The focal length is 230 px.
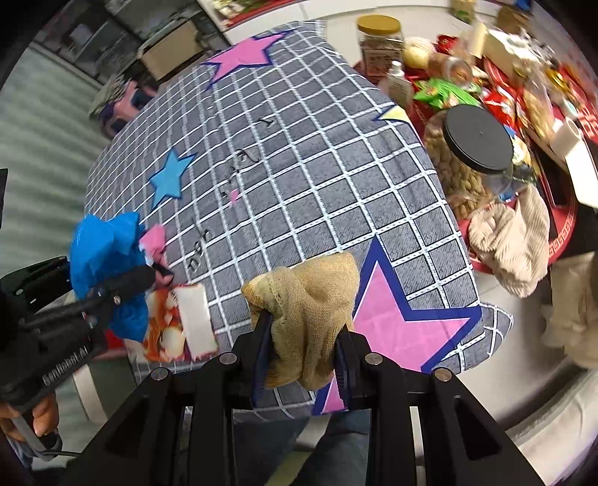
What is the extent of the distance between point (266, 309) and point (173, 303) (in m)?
0.185

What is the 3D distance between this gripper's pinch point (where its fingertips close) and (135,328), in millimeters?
127

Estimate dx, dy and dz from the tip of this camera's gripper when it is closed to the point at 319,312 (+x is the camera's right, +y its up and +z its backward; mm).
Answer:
(6, 13, 37)

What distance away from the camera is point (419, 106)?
357mm

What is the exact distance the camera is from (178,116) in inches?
15.05

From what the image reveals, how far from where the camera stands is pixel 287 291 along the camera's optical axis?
3.91 inches

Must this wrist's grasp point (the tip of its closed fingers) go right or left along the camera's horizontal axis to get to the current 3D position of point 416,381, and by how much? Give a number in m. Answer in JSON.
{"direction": "right", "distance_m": 0.039}

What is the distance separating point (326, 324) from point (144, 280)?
0.127 m

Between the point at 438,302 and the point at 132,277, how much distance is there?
0.899 ft

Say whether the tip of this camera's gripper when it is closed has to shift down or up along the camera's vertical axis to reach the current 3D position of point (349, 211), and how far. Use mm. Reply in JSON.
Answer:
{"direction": "up", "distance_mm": 86}

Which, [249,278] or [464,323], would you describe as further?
[249,278]

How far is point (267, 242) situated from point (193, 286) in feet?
0.374

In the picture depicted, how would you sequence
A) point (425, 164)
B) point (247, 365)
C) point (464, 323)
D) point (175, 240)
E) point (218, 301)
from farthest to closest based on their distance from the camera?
1. point (175, 240)
2. point (218, 301)
3. point (425, 164)
4. point (464, 323)
5. point (247, 365)

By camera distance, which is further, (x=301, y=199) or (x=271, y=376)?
(x=301, y=199)

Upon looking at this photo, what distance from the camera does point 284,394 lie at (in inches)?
9.36

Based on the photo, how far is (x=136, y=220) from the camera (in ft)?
0.442

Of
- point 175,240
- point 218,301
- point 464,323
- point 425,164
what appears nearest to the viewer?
point 464,323

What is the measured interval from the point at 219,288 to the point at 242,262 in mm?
49

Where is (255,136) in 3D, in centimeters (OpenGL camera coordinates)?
(-6.9, 17.9, -30.9)

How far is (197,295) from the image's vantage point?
0.915 ft

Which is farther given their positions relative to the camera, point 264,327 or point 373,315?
point 373,315

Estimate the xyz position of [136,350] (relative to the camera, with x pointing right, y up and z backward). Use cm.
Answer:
(-23.8, -13.7, -24.9)

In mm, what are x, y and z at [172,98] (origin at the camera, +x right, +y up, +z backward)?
(-317, 385, -403)

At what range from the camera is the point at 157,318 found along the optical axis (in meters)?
0.238

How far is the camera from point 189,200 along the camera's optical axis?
32.9cm

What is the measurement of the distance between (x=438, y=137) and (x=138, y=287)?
15.82 inches

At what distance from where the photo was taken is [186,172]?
0.344m
